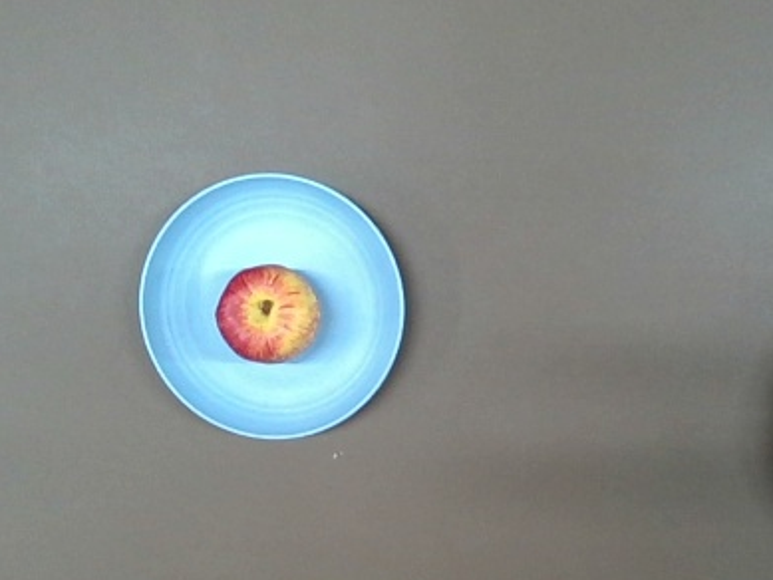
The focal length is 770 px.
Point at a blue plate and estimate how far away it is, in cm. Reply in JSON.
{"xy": [255, 219], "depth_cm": 57.9}
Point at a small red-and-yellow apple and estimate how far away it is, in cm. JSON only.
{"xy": [267, 308], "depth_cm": 53.8}
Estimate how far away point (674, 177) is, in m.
0.58
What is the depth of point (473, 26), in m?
0.56
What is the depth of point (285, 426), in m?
0.59
